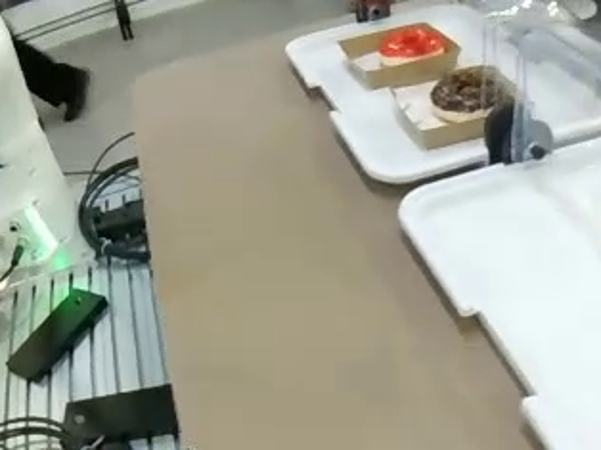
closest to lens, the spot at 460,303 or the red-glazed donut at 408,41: the spot at 460,303
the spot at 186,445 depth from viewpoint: 51.9 cm
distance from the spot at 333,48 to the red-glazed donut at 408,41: 12.8 cm
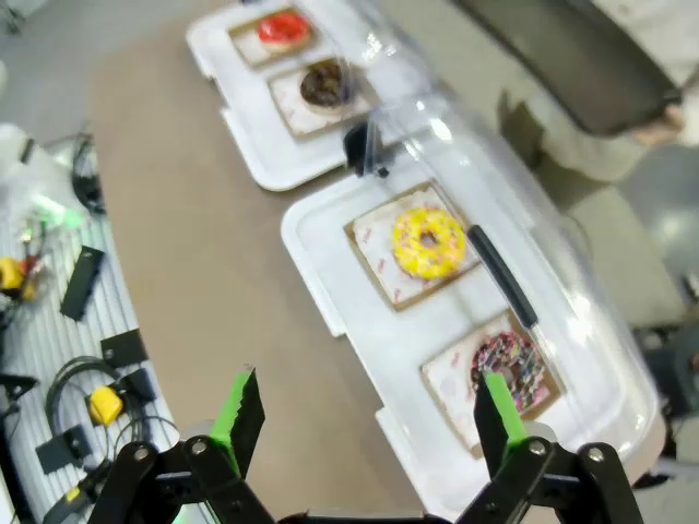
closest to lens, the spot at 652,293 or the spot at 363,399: the spot at 363,399
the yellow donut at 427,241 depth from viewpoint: 50.4 cm
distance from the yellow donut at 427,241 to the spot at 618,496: 44.9 cm
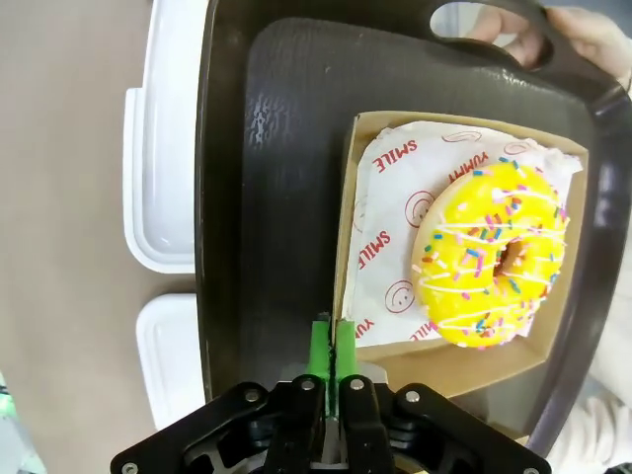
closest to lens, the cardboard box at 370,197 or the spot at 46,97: the cardboard box at 370,197
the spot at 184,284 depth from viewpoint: 36.8 cm
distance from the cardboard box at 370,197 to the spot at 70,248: 34.0 cm
